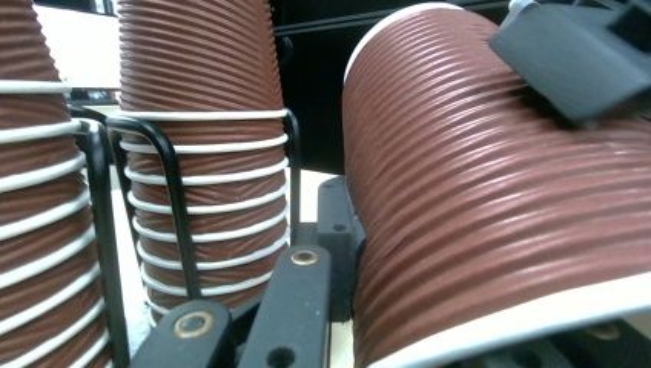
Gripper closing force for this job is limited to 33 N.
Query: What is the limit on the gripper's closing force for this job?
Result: 33 N
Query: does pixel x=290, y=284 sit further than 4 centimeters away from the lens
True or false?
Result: True.
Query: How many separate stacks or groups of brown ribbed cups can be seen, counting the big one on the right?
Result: Three
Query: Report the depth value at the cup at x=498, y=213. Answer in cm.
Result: 5.9 centimeters.
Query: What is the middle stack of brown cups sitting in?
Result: It is sitting in a black wire holder.
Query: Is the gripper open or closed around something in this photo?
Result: The gripper looks open, with its dark jaws spread apart around the large ribbed cup.
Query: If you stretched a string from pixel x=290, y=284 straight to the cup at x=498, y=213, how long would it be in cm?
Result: 4.1 centimeters.
